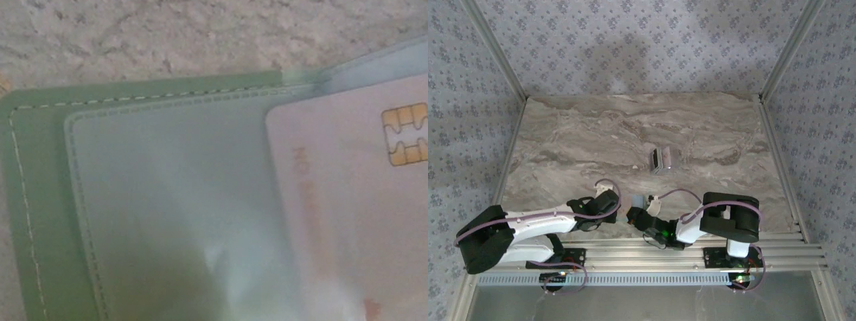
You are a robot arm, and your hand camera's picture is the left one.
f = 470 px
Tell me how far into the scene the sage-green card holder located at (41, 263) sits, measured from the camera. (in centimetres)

Close to 8.9 centimetres.

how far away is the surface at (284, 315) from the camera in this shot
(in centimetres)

Somewhere near 9.7 centimetres.

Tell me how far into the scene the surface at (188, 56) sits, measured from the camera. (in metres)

Roughly 0.101 metres from the viewpoint.

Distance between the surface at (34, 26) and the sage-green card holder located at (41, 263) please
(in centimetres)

Just about 4.9 centimetres.

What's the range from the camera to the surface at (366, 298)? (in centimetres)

Maybe 9.8 centimetres.

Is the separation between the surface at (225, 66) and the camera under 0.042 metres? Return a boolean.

False

